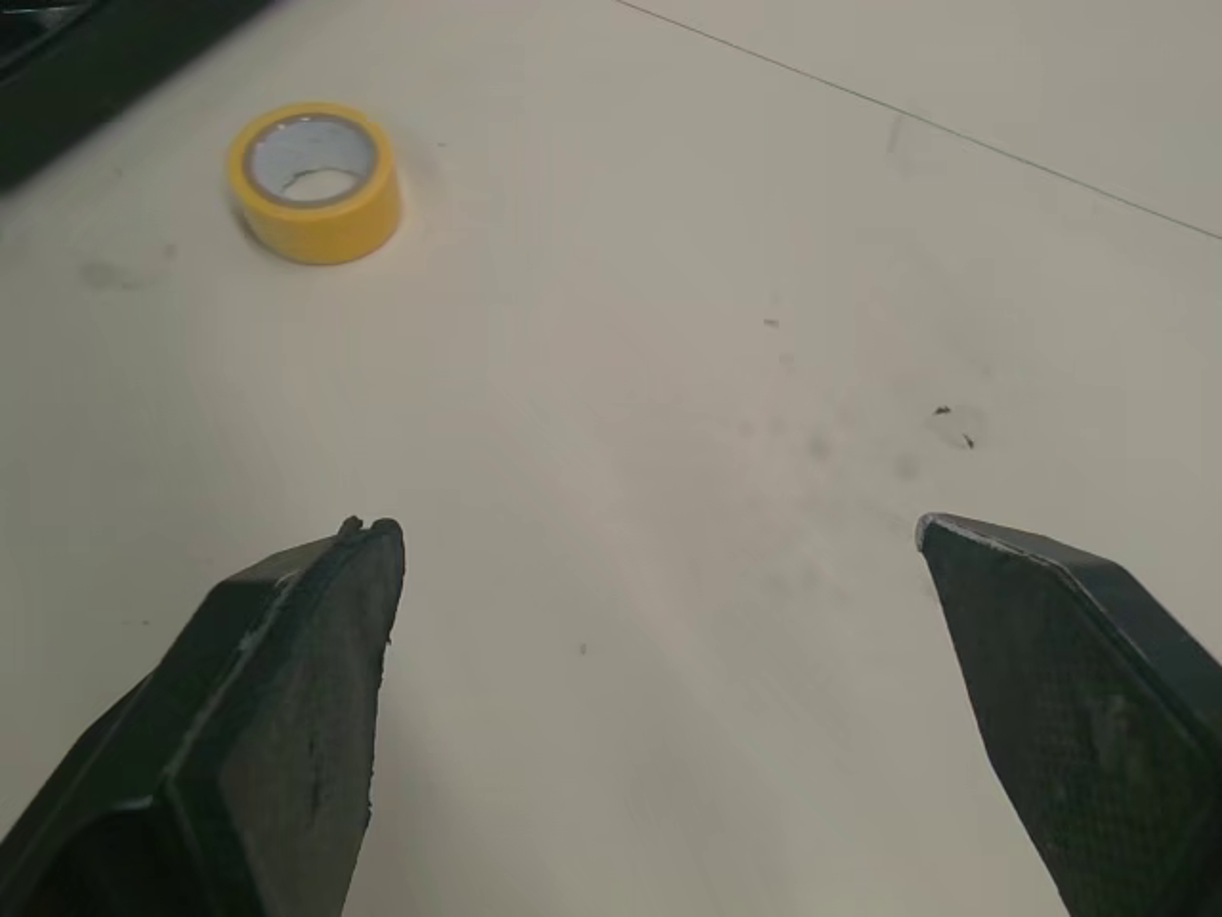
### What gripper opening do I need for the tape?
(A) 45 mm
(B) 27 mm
A

